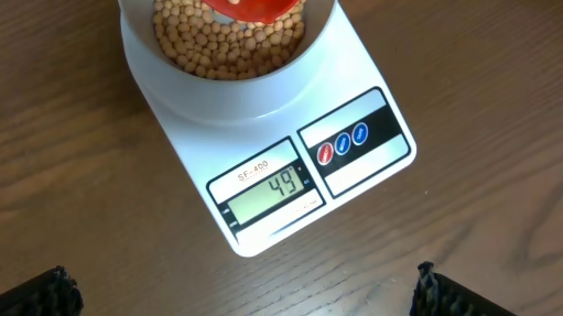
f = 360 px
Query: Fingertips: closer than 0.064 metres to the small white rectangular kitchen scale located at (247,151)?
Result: No
